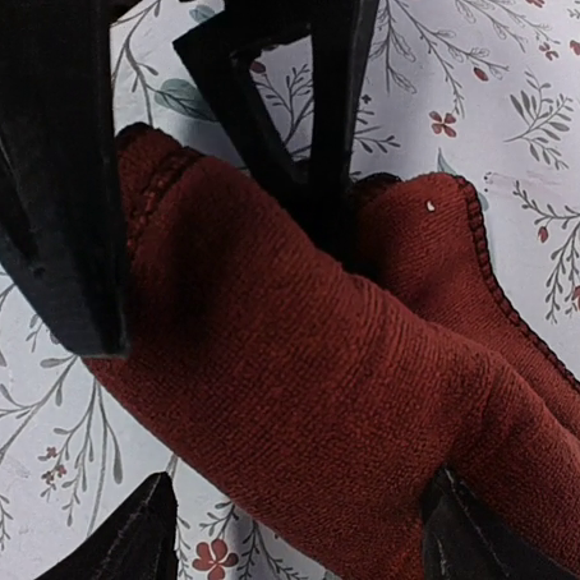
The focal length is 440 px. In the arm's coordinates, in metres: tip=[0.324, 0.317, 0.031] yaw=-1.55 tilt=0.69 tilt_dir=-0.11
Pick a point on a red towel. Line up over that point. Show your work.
Red towel: at (318, 401)
Spot straight below the gripper: (298, 493)
Gap right in the picture ≈ 0.001 m
Gap up in the picture ≈ 0.024 m
Picture right, in the arm's axes = (cos(yaw), sin(yaw)) = (cos(-1.55), sin(-1.55)) = (0.021, -1.000)
Picture up, in the arm's axes = (-sin(yaw), cos(yaw)) = (1.000, 0.021)
Move = gap right × picture right + gap up × picture up = 0.001 × (0.021, -1.000) + 0.024 × (1.000, 0.021) = (0.024, 0.000) m
New position = tip + move = (0.324, 0.317) + (0.024, 0.000) = (0.348, 0.317) m
Distance to move = √(0.024² + 0.000²) = 0.024 m
Lined up before the move (within 0.02 m)? 0.024 ≥ 0.02, so no
